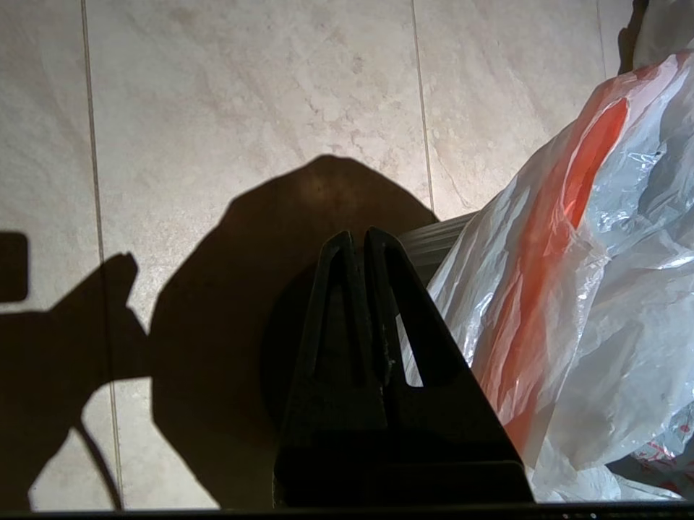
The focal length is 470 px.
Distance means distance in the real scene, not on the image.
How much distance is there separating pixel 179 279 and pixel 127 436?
0.120 metres

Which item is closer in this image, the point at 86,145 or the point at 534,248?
the point at 534,248

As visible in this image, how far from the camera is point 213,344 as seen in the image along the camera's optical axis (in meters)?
0.363

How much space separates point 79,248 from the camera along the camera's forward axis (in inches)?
12.74

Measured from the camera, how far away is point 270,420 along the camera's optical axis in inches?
15.02

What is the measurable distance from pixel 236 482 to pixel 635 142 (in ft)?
1.146

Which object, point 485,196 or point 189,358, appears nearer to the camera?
point 189,358

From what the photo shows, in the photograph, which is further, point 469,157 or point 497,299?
point 469,157

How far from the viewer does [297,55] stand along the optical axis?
42.0 cm

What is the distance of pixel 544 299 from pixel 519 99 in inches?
19.50

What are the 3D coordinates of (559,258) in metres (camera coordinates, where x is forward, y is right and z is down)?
(0.125, 0.055, 0.000)

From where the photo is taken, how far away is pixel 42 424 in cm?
30.4

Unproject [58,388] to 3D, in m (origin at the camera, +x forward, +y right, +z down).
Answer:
(0.310, -0.201, 0.089)

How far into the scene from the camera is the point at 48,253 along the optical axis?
314 mm

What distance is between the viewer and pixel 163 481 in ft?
1.111

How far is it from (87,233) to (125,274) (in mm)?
39

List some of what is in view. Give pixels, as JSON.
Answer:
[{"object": "bin", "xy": [437, 243]}]

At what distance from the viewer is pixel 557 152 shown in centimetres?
14.8
